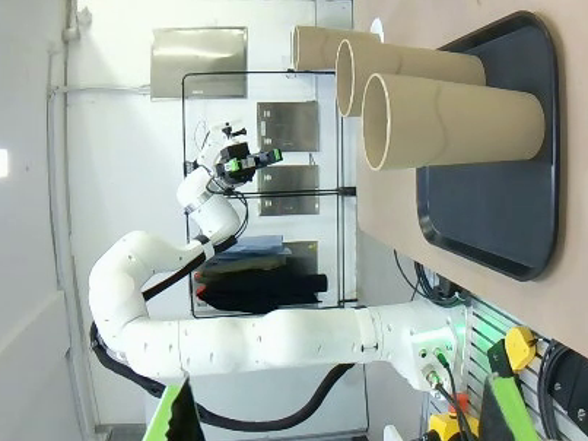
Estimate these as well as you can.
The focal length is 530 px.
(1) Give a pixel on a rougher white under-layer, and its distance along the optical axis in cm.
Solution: I don't see the rougher white under-layer anywhere in the frame.
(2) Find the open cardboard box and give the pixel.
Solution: I can't find the open cardboard box in this picture.
